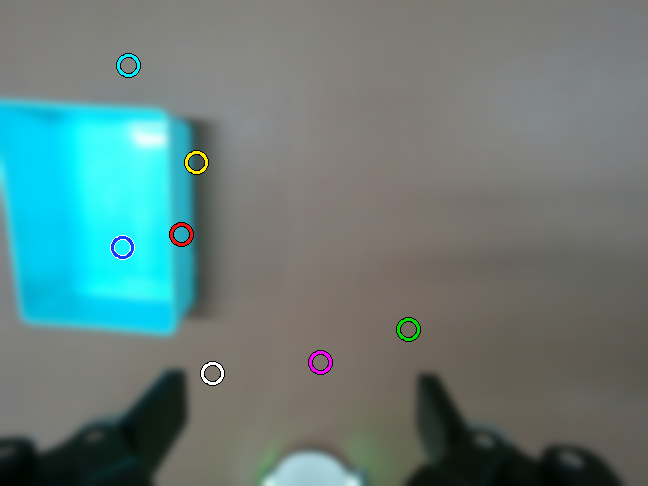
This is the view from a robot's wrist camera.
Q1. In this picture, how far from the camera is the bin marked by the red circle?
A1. I'd say 598 mm.

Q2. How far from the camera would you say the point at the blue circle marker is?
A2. Looks like 659 mm.

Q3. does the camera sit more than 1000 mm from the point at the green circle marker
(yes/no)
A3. no

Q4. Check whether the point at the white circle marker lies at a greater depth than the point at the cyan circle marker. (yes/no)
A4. yes

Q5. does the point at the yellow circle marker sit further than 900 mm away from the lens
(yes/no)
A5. no

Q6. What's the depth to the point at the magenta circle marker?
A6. Around 691 mm.

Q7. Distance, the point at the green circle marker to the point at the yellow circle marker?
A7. Somewhere around 444 mm.

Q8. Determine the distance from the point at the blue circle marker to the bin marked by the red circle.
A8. I get 140 mm.

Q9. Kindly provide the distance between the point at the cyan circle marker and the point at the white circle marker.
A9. My estimate is 526 mm.

